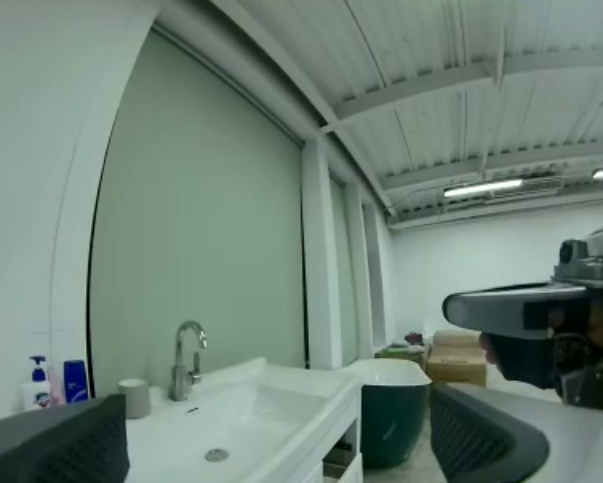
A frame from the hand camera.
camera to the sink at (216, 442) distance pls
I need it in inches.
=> around 22.3 in
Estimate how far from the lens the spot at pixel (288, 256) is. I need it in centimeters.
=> around 171.9 cm
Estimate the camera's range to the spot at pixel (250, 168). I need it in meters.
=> around 1.516 m
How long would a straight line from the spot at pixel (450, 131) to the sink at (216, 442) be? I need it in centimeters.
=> around 334.4 cm
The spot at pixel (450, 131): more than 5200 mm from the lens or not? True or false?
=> false
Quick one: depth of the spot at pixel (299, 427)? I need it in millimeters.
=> around 471 mm
